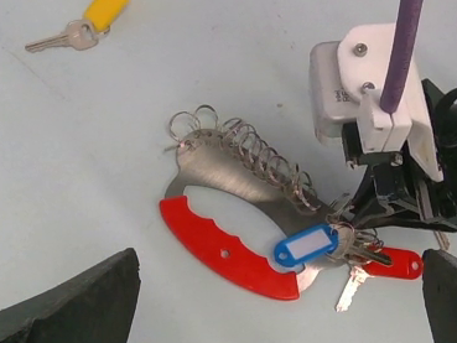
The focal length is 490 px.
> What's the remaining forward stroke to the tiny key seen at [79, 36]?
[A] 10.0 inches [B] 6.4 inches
A
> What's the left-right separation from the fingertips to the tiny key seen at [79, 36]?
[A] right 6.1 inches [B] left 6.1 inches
B
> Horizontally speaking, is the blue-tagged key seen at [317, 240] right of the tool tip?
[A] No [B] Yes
B
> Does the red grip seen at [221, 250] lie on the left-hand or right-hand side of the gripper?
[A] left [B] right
A
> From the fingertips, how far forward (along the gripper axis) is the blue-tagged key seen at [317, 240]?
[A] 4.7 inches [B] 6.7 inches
A
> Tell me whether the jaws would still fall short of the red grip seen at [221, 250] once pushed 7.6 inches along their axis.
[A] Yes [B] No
B
